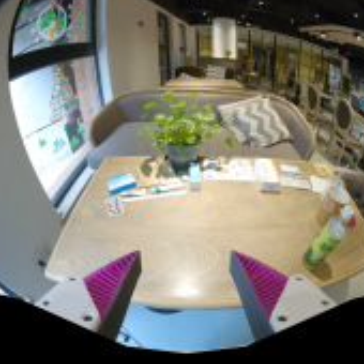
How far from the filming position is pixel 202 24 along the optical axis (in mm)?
4363

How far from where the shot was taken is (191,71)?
11.814 ft

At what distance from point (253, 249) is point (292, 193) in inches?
12.24

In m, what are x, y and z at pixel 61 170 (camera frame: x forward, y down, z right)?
(1.247, -0.094, -0.954)

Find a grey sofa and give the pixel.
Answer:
[251,153]

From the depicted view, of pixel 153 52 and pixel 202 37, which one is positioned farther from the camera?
pixel 202 37

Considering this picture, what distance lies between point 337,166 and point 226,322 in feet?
8.445

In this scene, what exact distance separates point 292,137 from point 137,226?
1423mm

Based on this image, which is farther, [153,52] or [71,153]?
[153,52]

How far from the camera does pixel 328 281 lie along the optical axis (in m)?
0.337

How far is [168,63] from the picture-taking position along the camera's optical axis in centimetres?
402.7

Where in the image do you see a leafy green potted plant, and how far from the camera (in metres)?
[183, 133], 0.649 metres

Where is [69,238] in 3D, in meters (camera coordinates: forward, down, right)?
(0.505, 0.182, -0.365)

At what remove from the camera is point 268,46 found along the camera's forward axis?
4408 mm

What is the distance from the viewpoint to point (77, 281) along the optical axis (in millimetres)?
87

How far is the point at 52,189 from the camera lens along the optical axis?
114.9cm

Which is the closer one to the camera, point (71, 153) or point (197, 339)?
point (197, 339)

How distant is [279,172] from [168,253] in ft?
1.885

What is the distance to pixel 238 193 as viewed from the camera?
2.115 ft
